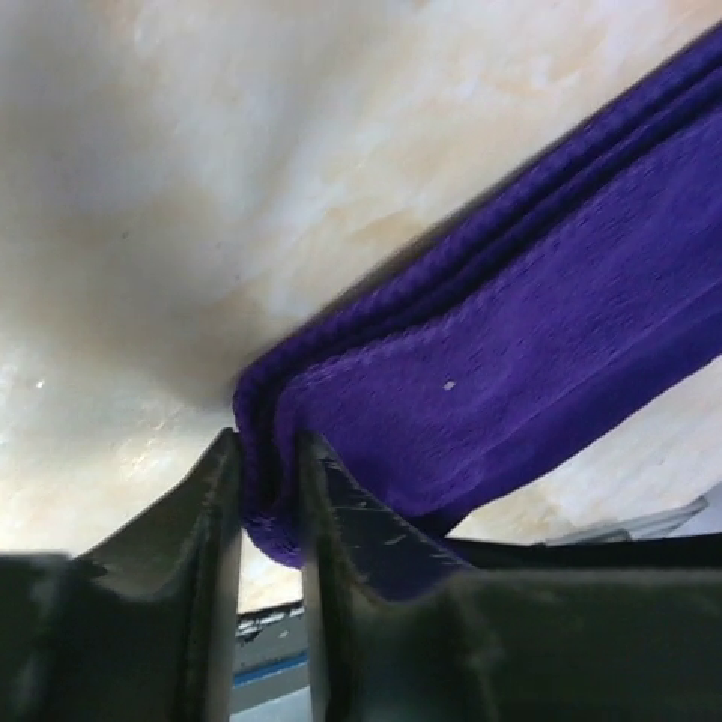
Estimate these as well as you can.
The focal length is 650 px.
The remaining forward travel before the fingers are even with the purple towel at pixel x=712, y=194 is 4.8 centimeters.
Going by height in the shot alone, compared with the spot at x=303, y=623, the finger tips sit higher.
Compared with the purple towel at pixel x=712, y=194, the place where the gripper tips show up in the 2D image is lower.
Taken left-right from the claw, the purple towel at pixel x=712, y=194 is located 10.6 centimeters right.
